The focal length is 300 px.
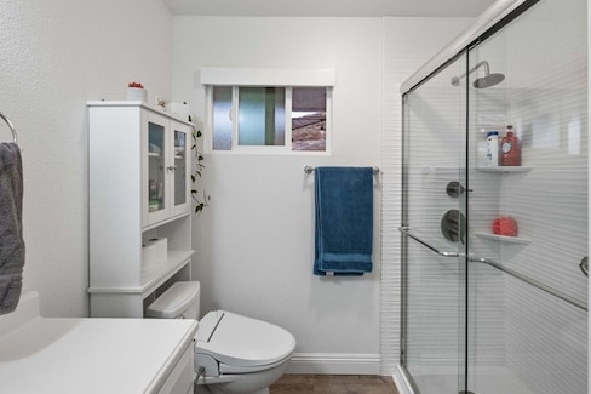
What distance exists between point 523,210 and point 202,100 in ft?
5.88

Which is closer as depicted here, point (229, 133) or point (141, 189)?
point (141, 189)

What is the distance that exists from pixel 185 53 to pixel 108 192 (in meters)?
1.12

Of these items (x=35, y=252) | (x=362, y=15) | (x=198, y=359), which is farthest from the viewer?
(x=362, y=15)

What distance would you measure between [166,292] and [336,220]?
97cm

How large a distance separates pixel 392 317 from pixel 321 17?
194 cm

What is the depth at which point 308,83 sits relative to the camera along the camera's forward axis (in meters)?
1.85

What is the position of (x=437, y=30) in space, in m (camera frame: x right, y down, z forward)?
(0.91, -1.06, 1.79)

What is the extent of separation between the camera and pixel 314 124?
1.97 meters

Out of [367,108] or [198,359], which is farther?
[367,108]

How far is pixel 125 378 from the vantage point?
0.72m

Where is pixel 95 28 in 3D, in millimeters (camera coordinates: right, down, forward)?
(-791, -677, 1233)

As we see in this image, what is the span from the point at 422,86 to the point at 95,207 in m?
1.63

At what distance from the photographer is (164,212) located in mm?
1434

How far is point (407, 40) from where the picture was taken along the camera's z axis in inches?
71.2

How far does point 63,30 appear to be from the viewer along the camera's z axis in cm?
108

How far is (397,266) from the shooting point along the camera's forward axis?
191cm

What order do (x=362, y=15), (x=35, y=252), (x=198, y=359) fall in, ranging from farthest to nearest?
(x=362, y=15) > (x=198, y=359) > (x=35, y=252)

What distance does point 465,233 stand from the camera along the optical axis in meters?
1.24

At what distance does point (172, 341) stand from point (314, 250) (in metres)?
1.16

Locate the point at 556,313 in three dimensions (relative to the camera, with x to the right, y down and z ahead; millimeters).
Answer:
(809, 356, 899)

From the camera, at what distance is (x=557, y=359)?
0.92 metres
